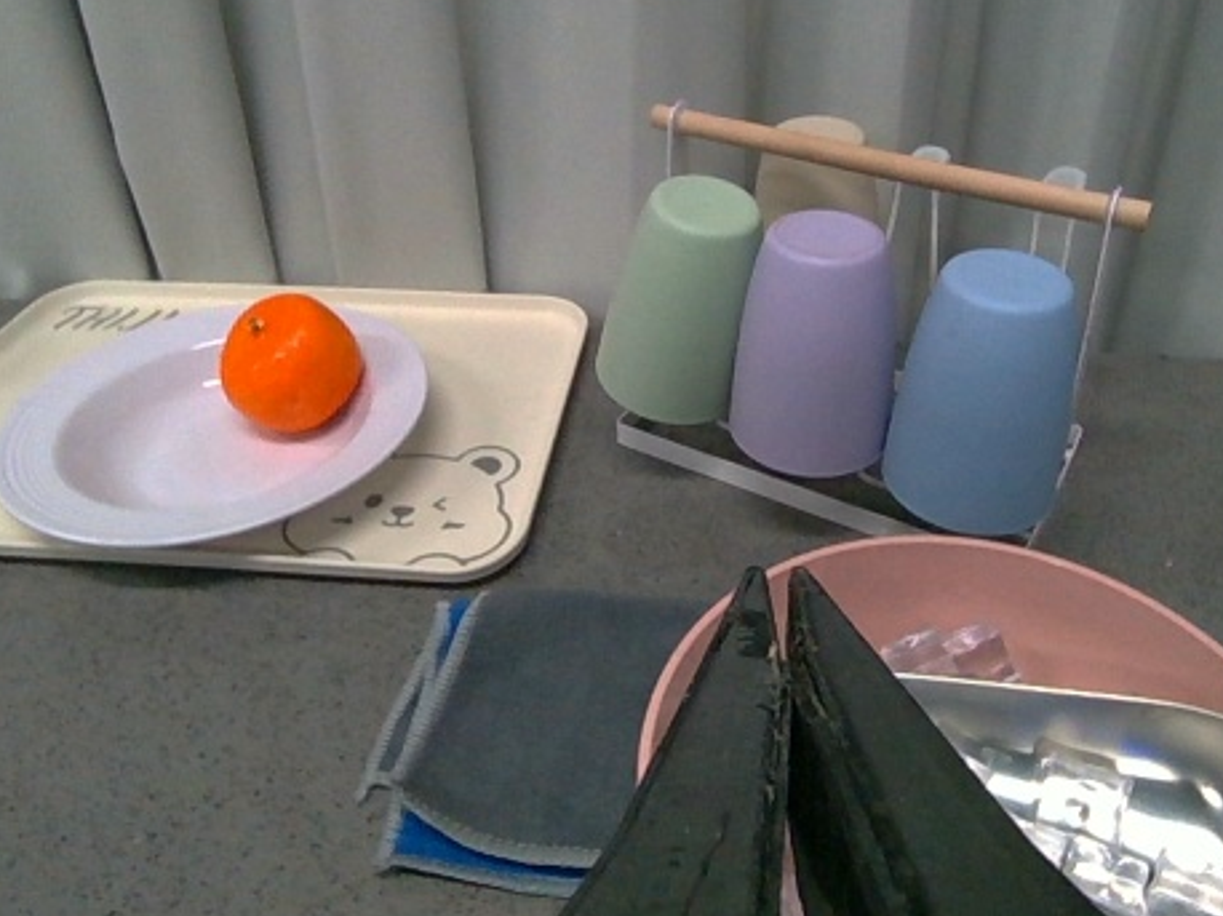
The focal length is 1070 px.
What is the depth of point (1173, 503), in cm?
55.9
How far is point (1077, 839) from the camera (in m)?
0.296
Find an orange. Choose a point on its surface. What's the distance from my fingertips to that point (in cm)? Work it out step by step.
Where the fingertips would meet: pixel (744, 593), depth ≈ 10.0 cm
Orange: pixel (289, 356), depth ≈ 56.4 cm
Ahead = object depth - fingertip depth = 56.4 - 10.0 = 46.4 cm
Right of the fingertips ≈ -20.5 cm
Down from the fingertips ≈ -2.2 cm
Distance = √(ahead² + right² + down²) = √(46.4² + (-20.5)² + (-2.2)²) = 50.8 cm
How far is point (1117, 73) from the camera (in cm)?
60.5
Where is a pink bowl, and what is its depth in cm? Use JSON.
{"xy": [1077, 628], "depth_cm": 37.2}
